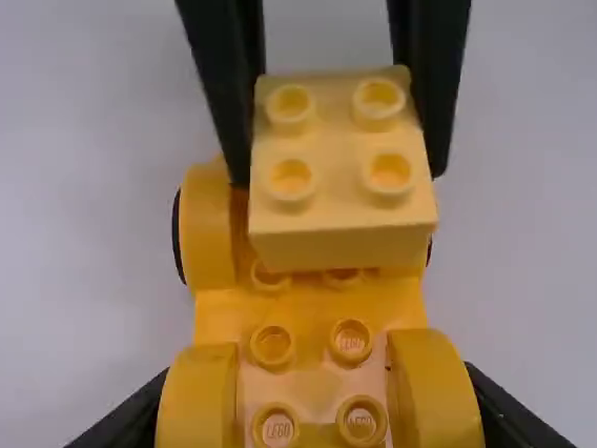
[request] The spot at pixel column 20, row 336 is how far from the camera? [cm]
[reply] The camera is 11cm from the spot at pixel column 20, row 336.
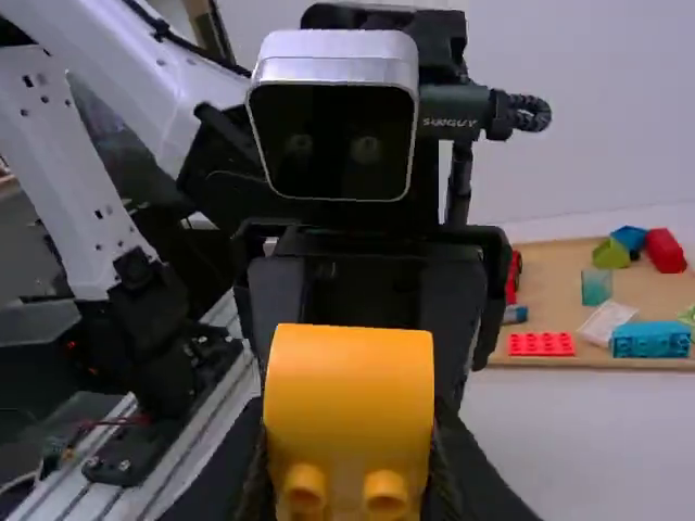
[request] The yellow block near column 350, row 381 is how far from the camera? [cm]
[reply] The camera is 8cm from the yellow block near column 350, row 381.
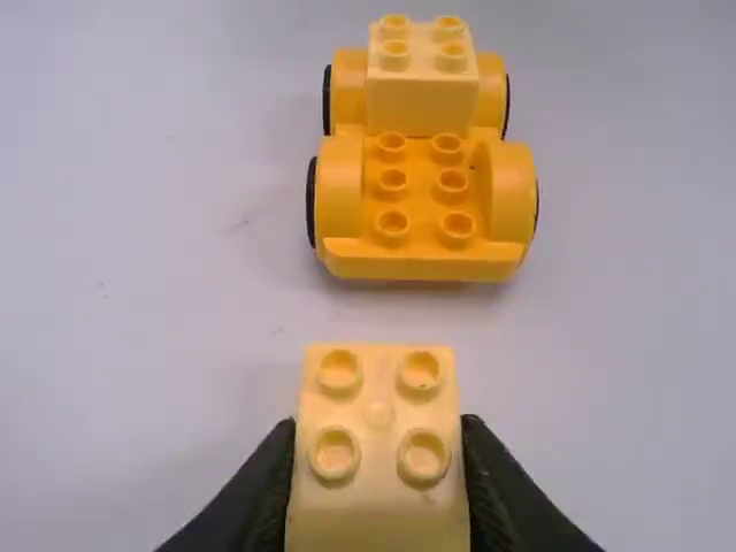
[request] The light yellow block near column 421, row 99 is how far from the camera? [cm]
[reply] The camera is 13cm from the light yellow block near column 421, row 99.
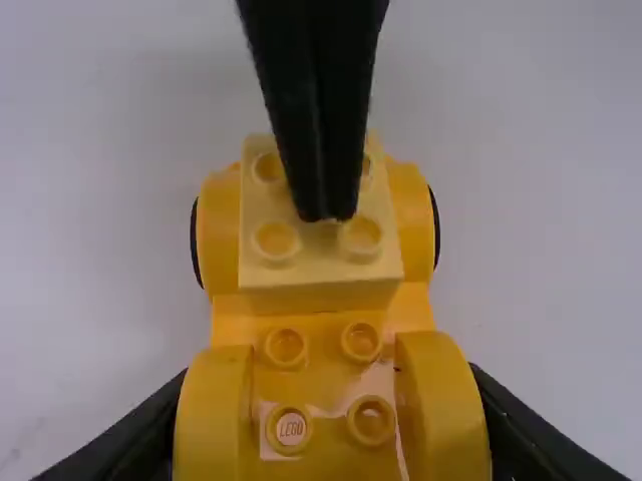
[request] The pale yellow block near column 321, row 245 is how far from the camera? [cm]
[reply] The camera is 8cm from the pale yellow block near column 321, row 245.
